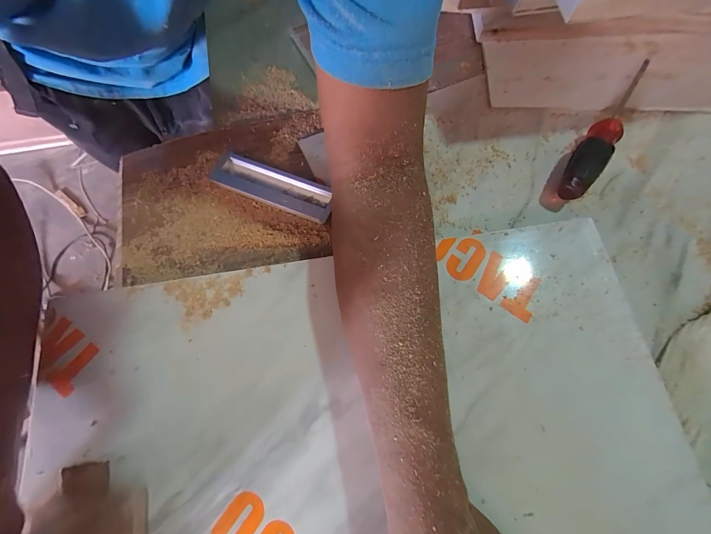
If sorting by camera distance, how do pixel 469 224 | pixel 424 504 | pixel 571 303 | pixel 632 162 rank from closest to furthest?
1. pixel 424 504
2. pixel 571 303
3. pixel 469 224
4. pixel 632 162

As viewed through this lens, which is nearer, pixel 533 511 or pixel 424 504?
pixel 424 504

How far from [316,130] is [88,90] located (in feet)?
1.28

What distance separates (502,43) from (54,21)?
468mm

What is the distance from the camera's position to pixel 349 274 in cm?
22.1

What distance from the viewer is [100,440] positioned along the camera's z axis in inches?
9.43

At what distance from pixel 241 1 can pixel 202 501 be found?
0.56 meters

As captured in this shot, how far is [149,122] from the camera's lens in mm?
541

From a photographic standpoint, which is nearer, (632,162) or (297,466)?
(297,466)

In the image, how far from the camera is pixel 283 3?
41.0 centimetres

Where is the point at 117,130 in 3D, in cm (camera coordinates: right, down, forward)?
(-40.7, -23.4, 52.9)

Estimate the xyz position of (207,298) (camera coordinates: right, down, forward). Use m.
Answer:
(-0.131, 0.027, 0.272)

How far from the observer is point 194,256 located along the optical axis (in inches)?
11.99

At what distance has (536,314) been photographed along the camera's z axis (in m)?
0.27

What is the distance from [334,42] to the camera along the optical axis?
182 mm

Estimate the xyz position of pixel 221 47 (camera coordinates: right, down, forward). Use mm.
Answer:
(-170, -279, 393)

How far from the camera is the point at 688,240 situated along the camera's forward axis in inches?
13.01

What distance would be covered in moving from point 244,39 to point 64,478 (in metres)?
0.49

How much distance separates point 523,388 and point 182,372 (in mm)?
279

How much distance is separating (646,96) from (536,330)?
359 mm

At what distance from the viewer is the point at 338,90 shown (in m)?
0.21

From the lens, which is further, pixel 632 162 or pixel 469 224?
pixel 632 162

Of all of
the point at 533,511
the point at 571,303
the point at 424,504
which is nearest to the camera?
the point at 424,504
